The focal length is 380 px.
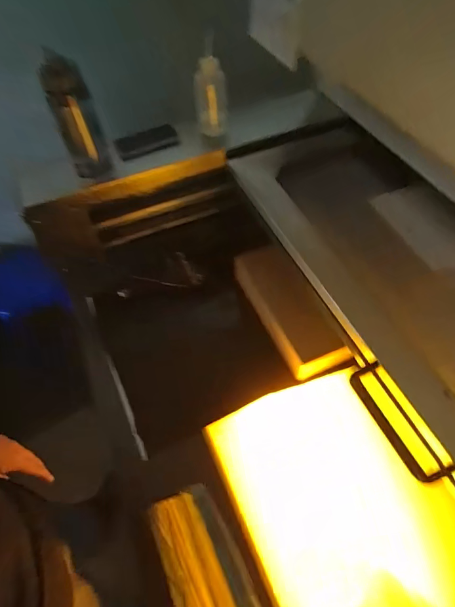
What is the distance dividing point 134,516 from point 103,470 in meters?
0.152

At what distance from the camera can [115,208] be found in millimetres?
880

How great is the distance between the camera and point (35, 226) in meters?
0.867

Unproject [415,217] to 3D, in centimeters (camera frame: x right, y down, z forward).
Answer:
(39.2, -18.0, 78.7)

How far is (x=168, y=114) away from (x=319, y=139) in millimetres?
406

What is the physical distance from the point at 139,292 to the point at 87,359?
10.95 inches

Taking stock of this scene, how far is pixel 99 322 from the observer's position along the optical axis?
3.451 feet

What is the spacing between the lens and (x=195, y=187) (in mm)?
945

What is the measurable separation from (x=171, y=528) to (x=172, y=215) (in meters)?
0.703

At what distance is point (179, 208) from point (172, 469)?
28.77 inches

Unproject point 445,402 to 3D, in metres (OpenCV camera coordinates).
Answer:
(0.341, 0.154, 0.590)

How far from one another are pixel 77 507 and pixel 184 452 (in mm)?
327

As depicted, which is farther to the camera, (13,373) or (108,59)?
(13,373)

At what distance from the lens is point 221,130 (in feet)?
3.088

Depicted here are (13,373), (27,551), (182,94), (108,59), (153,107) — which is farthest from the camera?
(13,373)

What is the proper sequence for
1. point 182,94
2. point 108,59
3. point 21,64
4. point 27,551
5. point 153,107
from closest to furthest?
1. point 27,551
2. point 21,64
3. point 108,59
4. point 182,94
5. point 153,107

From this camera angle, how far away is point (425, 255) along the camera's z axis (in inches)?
32.00

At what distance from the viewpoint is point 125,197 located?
2.886ft

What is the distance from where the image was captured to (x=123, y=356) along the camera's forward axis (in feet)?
3.552

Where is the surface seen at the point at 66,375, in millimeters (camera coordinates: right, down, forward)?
(-471, 210, 1103)

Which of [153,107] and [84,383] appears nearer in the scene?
[153,107]

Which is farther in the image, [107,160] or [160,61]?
[107,160]

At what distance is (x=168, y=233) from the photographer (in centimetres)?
99.1
